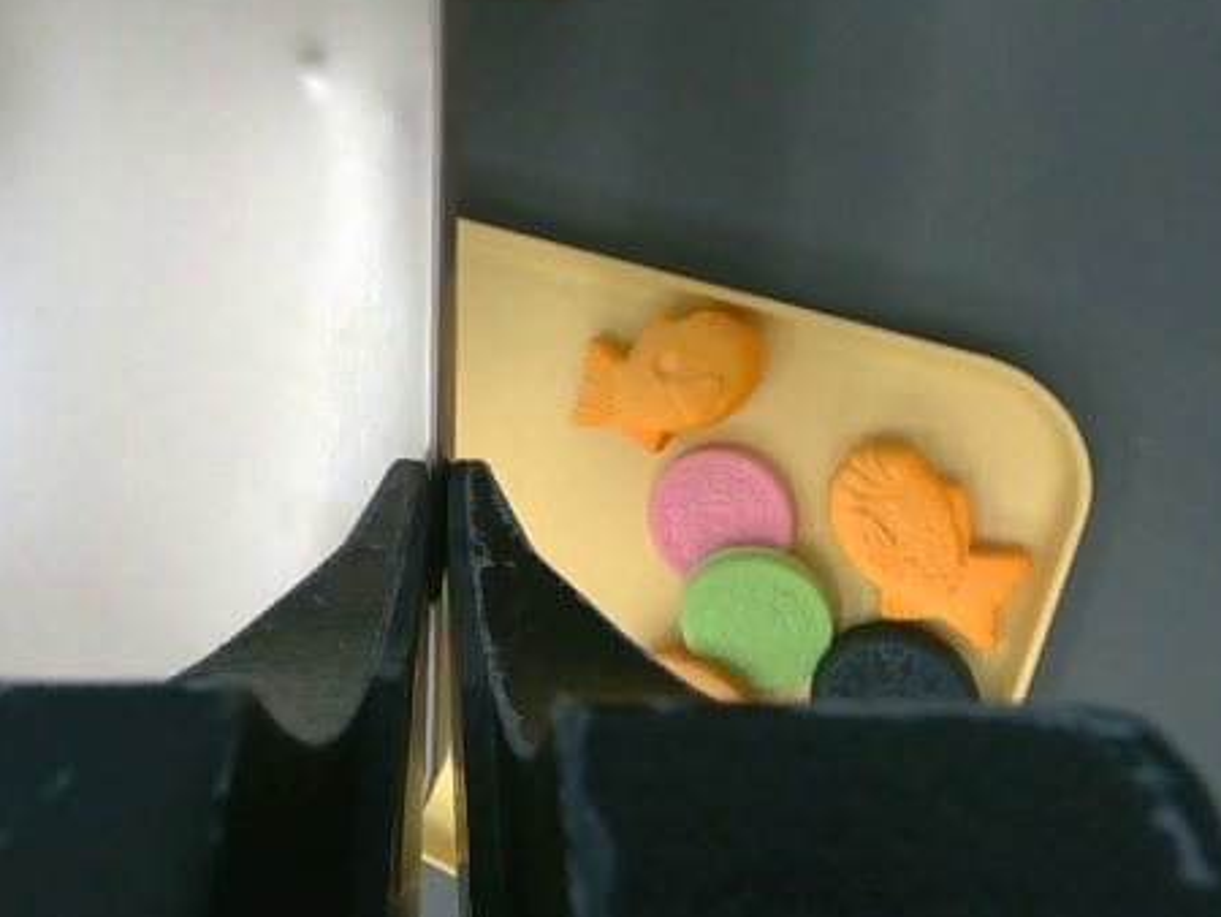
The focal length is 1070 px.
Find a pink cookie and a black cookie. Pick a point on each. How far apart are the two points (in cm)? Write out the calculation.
Pink cookie: pixel (720, 497), depth: about 32.3 cm
Black cookie: pixel (883, 660), depth: about 29.8 cm
Offset across the image: about 5.9 cm
Depth offset = 32.3 - 29.8 = 2.5 cm
Distance = sqrt(offset across the image^2 + depth offset^2) = sqrt(5.9^2 + 2.5^2) = 6.4 cm
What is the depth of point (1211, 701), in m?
0.28
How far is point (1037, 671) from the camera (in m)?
0.29
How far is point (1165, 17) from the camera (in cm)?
27.1
